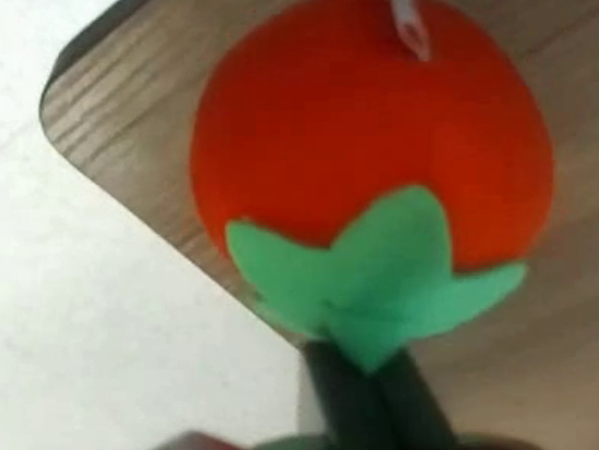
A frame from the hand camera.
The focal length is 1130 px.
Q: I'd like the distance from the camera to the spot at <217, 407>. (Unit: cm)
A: 160.4
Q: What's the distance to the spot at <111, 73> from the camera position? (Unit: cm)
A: 26.3
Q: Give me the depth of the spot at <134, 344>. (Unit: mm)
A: 1532
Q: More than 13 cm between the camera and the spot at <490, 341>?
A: Yep.
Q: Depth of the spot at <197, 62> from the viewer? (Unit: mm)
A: 258
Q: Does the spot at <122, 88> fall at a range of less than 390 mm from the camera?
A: Yep.
